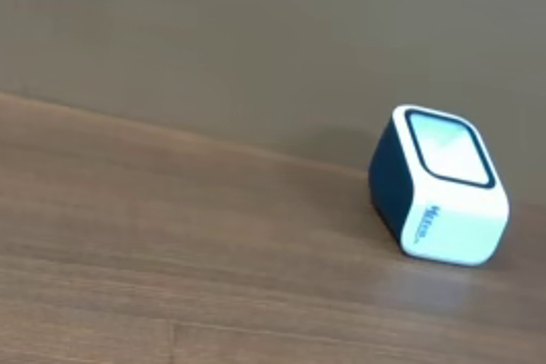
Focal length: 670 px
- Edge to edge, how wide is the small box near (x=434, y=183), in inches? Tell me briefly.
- The small box near (x=434, y=183) is roughly 4.6 in across.
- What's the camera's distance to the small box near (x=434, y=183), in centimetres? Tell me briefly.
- The distance from the camera to the small box near (x=434, y=183) is 52.4 cm.
